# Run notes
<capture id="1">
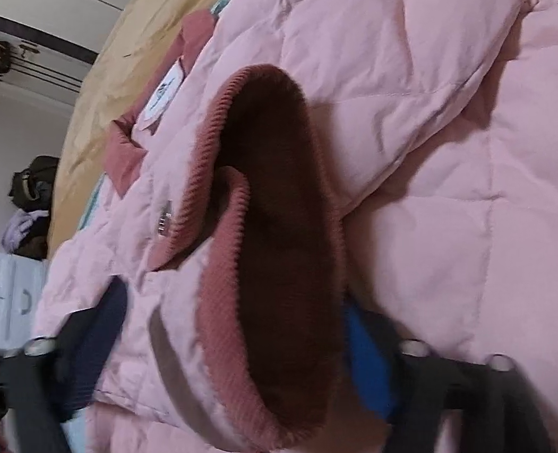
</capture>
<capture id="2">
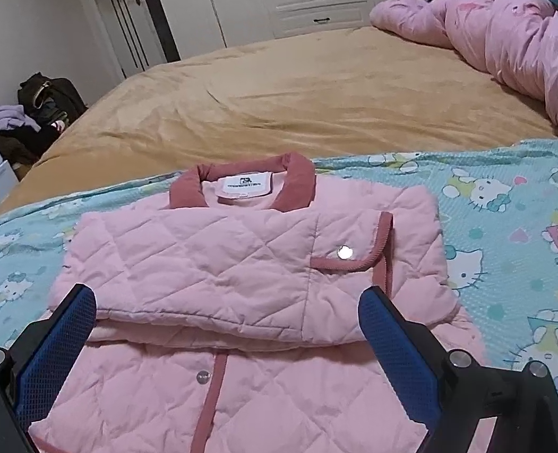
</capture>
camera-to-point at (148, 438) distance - 24.5 centimetres
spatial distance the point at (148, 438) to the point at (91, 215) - 36.7 centimetres
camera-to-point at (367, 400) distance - 25.3 centimetres
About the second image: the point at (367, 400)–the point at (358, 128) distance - 53.5 centimetres
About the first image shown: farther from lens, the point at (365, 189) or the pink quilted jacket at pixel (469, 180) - the point at (365, 189)
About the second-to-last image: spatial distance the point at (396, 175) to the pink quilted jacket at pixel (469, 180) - 3.3 centimetres
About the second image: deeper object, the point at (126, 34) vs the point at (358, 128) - the point at (126, 34)
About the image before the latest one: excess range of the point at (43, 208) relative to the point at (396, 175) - 153.5 centimetres
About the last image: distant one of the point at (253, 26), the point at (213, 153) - the point at (253, 26)
